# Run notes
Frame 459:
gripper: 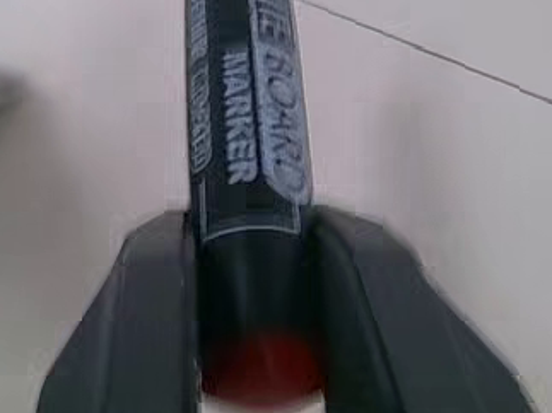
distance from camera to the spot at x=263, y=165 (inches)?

3.6

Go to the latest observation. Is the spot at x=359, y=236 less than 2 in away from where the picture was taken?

No

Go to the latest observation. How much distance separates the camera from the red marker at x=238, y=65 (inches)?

3.8

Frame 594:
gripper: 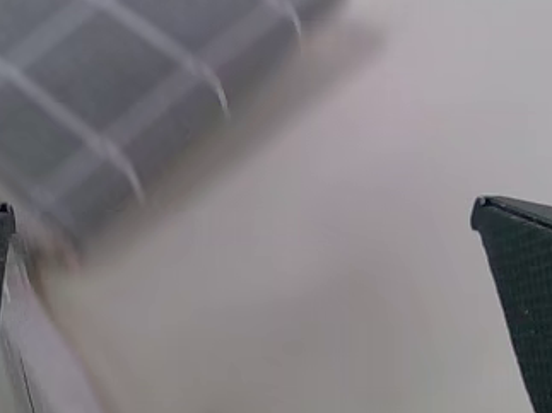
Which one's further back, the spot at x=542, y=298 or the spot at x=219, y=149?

spot at x=219, y=149

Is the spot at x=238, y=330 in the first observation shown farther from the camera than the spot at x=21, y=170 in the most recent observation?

No

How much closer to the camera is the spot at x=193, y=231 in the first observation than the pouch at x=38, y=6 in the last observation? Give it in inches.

4.1

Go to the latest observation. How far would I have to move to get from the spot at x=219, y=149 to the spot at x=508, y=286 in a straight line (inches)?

3.9

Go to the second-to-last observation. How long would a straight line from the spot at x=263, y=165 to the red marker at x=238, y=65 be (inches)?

0.7

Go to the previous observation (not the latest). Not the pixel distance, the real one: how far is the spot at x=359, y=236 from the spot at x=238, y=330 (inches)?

0.7

